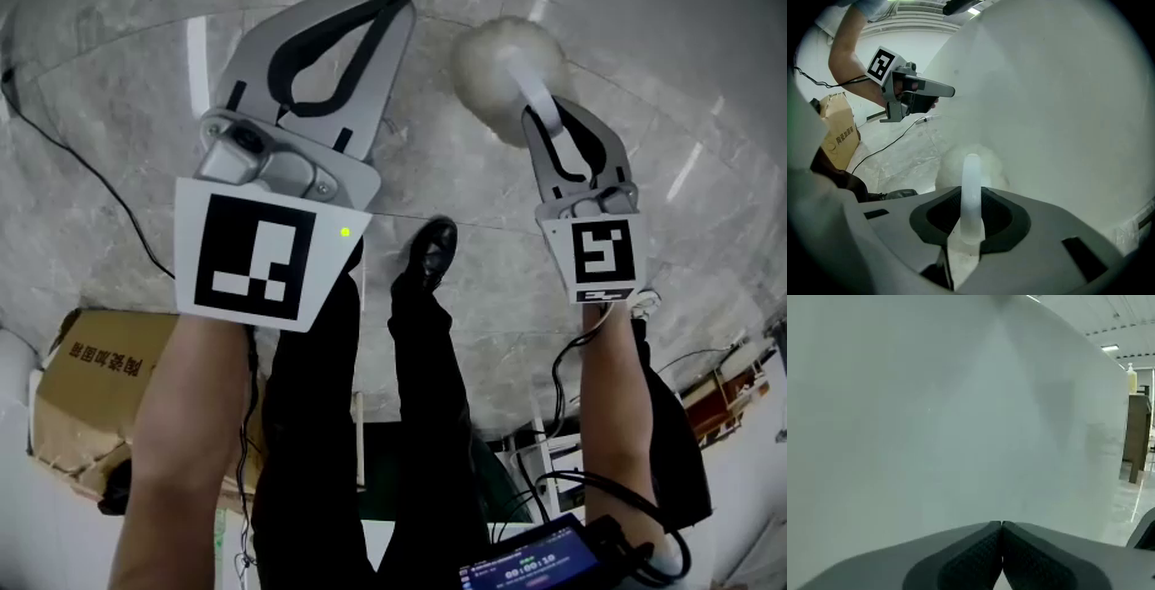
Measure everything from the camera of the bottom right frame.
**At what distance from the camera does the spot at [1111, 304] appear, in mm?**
Looks like 2064 mm.

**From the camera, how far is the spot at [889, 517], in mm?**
Looks like 268 mm.

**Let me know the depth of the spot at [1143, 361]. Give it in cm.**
330.2 cm or so.

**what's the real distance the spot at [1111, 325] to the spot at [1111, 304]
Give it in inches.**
Somewhere around 33.0 in.

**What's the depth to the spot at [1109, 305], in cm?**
Approximately 211.7 cm.

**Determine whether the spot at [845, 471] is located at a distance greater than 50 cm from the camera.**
No

